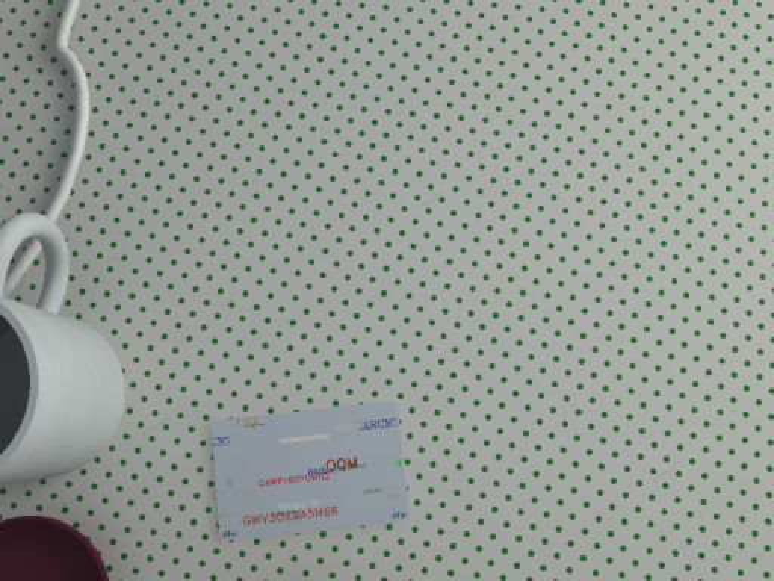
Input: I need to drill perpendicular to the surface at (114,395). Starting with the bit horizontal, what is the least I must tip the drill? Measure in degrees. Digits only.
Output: 0
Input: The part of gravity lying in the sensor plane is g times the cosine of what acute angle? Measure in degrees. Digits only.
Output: 82
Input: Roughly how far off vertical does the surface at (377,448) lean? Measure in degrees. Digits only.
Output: 90
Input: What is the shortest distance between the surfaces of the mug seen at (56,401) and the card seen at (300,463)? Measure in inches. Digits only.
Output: 1.6
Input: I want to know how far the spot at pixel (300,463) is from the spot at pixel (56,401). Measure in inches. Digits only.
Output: 4.7
